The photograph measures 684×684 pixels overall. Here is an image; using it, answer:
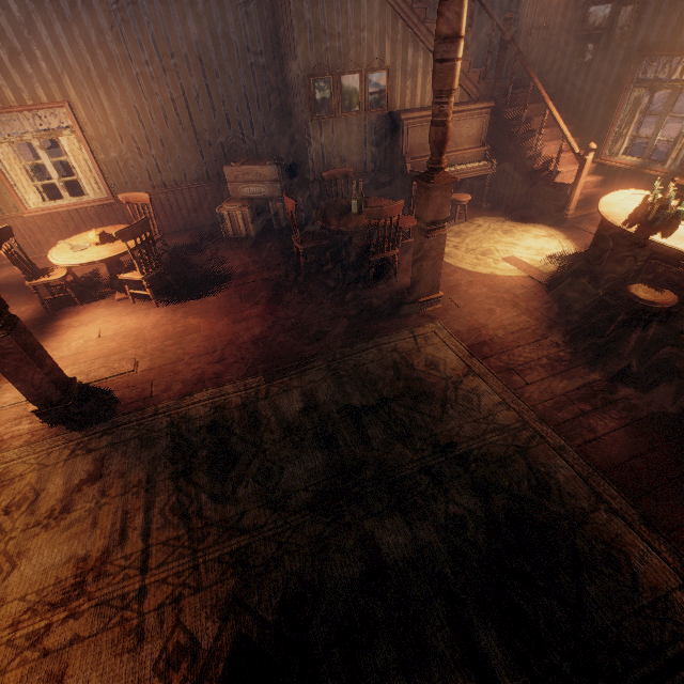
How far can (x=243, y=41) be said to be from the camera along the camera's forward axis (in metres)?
6.20

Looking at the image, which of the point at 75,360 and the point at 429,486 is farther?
the point at 75,360

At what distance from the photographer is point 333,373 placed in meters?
3.82

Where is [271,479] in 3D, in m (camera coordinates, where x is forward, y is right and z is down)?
(2.89, -0.59, 1.16)

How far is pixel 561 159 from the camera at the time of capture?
6.71 m

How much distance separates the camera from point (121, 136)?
638 cm

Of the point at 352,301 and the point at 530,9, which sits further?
the point at 530,9

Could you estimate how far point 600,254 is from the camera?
14.7 feet

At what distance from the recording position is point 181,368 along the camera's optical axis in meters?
4.11

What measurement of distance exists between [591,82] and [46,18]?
9.35 meters

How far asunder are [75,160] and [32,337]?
15.9ft

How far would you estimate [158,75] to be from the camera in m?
6.07

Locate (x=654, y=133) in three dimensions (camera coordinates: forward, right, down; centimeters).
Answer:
(579, 530, -354)

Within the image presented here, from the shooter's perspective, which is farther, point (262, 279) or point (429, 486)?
point (262, 279)

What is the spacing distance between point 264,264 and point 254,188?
72.3 inches

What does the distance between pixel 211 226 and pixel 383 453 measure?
6760 millimetres

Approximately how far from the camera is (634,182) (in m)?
6.23

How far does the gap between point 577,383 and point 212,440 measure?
369cm

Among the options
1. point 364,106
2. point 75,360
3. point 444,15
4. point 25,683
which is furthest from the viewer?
point 364,106

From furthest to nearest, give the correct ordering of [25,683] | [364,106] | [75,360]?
[364,106]
[75,360]
[25,683]

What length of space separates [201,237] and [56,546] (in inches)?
236

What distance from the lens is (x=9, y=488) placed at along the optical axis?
3.00 metres

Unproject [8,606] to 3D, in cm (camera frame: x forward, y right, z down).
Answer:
(232, -227, 180)
